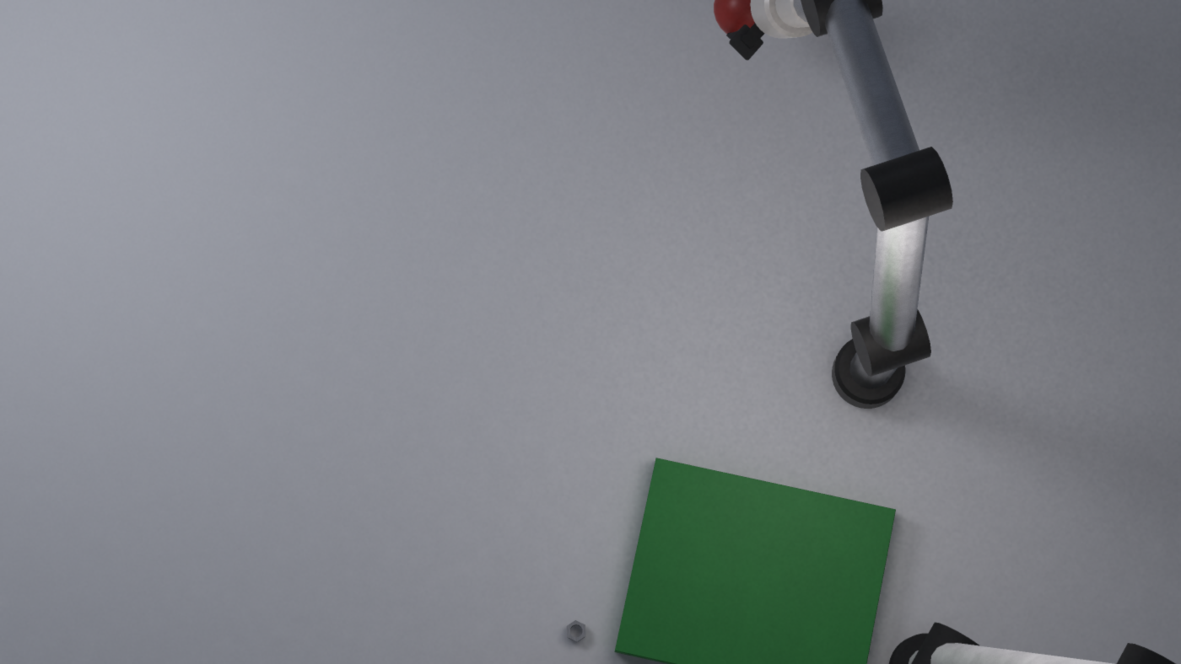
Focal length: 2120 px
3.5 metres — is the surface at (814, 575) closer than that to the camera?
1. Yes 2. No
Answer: 1
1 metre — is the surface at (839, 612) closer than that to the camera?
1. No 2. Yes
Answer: 1
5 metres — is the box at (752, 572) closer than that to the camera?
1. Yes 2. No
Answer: 1
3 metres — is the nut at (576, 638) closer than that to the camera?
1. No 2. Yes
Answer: 2
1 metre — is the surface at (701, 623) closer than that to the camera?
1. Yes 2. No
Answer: 2
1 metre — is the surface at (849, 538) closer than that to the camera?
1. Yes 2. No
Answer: 2
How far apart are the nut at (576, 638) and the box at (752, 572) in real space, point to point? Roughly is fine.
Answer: 0.2 metres
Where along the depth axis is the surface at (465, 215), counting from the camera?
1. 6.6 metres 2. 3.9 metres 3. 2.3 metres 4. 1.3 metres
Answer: 3
